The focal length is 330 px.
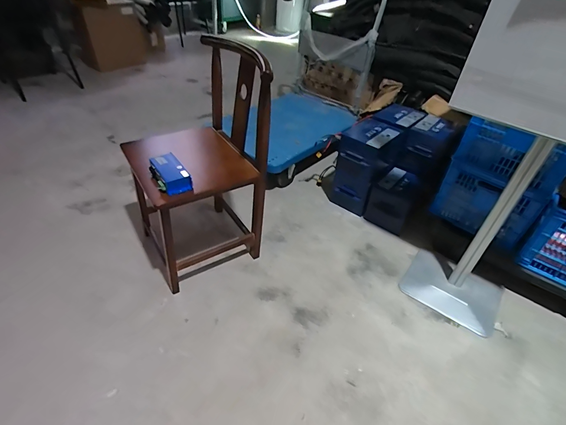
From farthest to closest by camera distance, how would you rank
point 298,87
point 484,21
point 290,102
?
point 298,87 → point 290,102 → point 484,21

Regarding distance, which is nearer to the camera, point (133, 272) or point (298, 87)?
point (133, 272)

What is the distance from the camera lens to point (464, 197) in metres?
1.272

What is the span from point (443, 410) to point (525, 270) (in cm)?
59.4

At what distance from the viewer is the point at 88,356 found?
1.041 meters

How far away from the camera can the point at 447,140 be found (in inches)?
58.11

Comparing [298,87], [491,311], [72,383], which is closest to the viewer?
[72,383]

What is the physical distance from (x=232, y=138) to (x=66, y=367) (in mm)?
938

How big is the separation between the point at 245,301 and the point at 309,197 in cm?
70.9

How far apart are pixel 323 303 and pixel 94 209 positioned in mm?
1138

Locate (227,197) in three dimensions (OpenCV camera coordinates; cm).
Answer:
(-25.6, -6.9, 150.7)

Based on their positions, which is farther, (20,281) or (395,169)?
(395,169)

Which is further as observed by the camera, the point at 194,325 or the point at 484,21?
the point at 194,325

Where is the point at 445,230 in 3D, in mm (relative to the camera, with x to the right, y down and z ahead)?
(686, 76, 1374)

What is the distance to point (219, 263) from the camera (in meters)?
1.298

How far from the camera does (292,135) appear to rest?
1821 millimetres

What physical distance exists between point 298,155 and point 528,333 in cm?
116.4

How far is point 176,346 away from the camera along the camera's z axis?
3.416ft

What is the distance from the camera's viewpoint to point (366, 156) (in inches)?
54.79

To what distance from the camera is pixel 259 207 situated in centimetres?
119.7

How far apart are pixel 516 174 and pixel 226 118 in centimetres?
103.3

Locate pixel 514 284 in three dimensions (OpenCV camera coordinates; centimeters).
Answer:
(88.8, 27.7, 124.9)

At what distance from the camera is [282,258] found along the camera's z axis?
1327 mm
